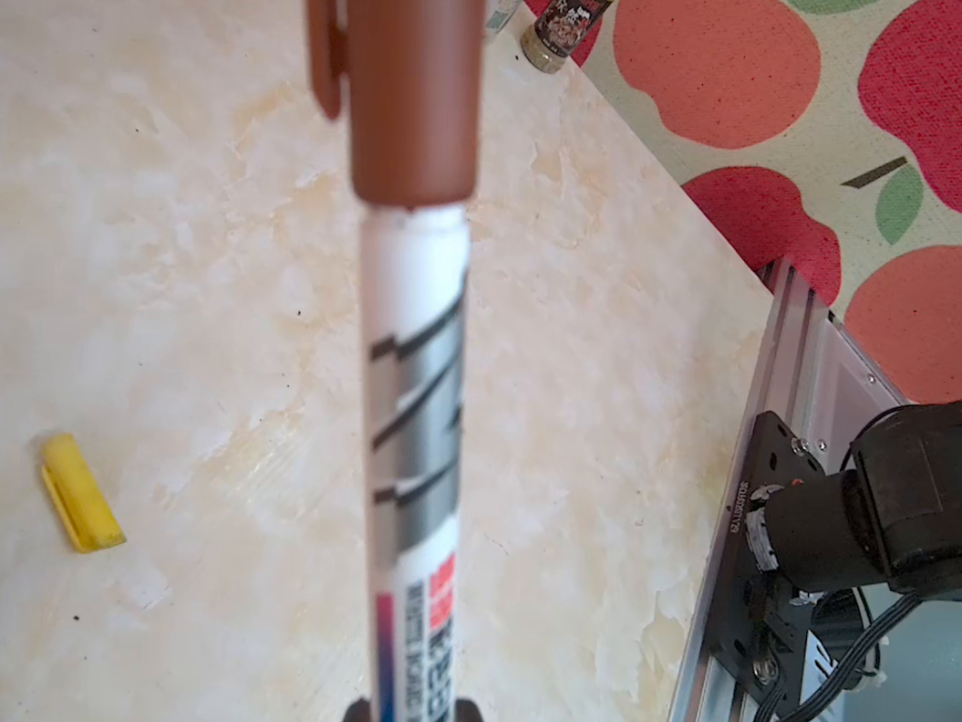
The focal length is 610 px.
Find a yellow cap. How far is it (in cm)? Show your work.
Location: (72, 487)
Edge pixels: (48, 441), (103, 547)
Span in the image = √((103 - 48)² + (547 - 441)²) = 119 px
Physical span ≈ 4.0 cm
Distance from the camera = focal length · physical span / span in the image = 610 · 4.0 / 119 = 20.5 cm
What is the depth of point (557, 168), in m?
0.456
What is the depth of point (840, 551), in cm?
35.2
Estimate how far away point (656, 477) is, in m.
0.382
